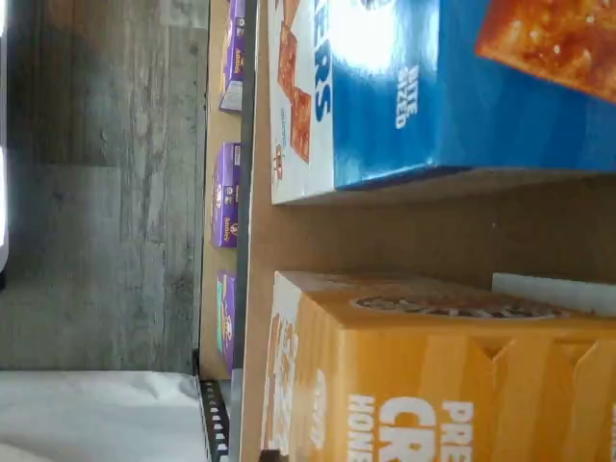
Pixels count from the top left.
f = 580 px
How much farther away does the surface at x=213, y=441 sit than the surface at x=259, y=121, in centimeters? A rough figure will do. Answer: about 34 cm
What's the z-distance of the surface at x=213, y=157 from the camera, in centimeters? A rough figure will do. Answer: about 96 cm
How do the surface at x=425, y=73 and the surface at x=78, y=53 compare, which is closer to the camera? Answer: the surface at x=425, y=73
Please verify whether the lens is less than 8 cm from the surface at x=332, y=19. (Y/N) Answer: N
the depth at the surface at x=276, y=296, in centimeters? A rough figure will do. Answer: about 30 cm
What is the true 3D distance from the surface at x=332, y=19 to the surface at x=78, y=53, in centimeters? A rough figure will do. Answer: about 91 cm
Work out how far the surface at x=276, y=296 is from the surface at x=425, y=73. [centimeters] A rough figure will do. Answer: about 19 cm
